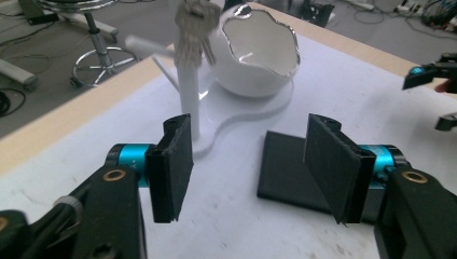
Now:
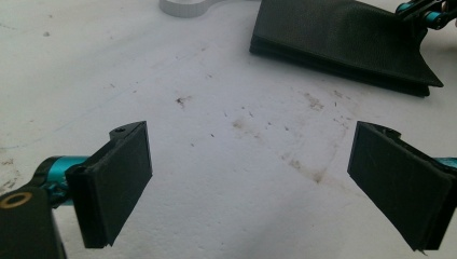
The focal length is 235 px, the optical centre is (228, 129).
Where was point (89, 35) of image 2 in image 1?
hidden
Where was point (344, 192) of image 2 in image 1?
out of view
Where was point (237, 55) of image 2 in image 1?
[247, 208]
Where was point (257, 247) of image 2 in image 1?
out of view
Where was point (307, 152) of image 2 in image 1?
out of view
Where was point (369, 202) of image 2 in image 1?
out of view
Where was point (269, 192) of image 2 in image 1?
out of view
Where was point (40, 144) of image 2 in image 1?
out of view
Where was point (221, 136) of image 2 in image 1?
out of view
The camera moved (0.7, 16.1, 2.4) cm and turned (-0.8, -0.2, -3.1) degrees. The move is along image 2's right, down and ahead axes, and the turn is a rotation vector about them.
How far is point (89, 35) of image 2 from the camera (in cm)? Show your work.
Match in image 1: hidden, so can't triangulate
Depth by eye ~ 23.0 cm
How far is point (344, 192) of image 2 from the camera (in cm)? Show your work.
Match in image 1: out of view, so can't triangulate
Depth by eye ~ 15.7 cm
